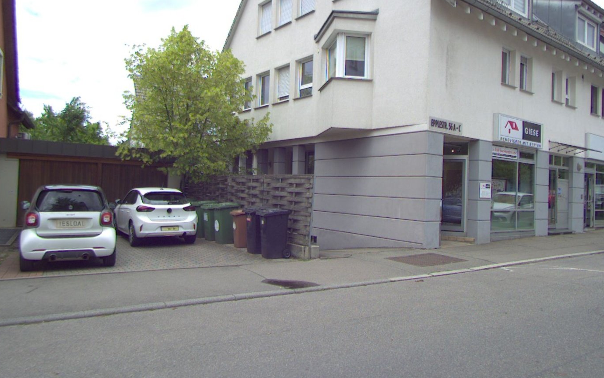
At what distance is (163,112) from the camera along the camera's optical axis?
14.3 m

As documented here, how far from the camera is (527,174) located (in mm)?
15334

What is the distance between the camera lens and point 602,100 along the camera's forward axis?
63.3 ft

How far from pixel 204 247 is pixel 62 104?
13514 mm

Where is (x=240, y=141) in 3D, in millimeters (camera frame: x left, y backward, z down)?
(2249, -15613, -1666)

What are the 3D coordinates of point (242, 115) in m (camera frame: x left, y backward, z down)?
(2.52, -17.85, -2.93)

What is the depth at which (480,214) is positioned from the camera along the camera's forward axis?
13.1 m

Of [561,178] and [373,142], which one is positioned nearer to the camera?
[373,142]

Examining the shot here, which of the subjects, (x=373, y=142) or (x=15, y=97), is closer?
(x=373, y=142)

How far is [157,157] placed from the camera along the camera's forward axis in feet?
50.9

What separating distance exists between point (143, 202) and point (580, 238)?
43.3 feet

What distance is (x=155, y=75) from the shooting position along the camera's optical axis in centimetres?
1322

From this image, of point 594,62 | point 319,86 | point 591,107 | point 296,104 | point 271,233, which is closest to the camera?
point 271,233

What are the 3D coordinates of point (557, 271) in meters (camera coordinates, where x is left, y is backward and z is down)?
(-4.72, -8.56, 1.47)

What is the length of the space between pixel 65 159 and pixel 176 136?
412 cm

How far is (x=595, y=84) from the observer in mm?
18705

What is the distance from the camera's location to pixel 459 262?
30.9 ft

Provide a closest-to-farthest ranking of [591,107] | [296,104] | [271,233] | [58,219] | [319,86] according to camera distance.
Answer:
[58,219], [271,233], [319,86], [296,104], [591,107]

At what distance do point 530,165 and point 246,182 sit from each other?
9.75 meters

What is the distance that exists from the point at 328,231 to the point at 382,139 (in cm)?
348

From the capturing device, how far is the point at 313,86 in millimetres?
14557

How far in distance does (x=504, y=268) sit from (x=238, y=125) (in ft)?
30.8

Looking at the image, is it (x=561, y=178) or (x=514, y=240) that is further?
(x=561, y=178)
